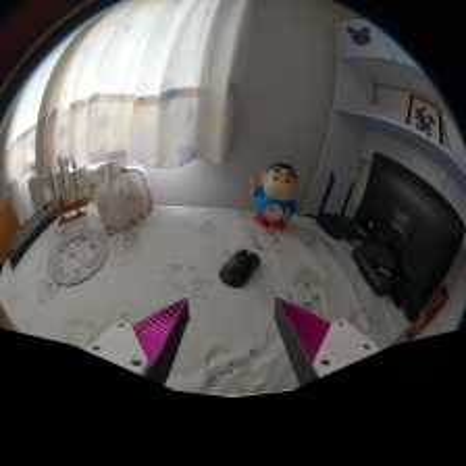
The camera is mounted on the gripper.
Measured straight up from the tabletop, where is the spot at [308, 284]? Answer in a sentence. Its height is 0 millimetres.
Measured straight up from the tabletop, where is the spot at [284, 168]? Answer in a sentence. It's 212 millimetres up.
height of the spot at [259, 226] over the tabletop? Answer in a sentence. Its height is 0 millimetres.
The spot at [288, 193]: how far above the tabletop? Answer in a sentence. Its height is 147 millimetres.
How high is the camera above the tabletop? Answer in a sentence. It's 322 millimetres up.
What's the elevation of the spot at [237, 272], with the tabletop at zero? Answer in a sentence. Its height is 23 millimetres.
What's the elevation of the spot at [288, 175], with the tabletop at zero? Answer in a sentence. It's 197 millimetres up.
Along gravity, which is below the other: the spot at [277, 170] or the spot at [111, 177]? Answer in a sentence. The spot at [111, 177] is lower.
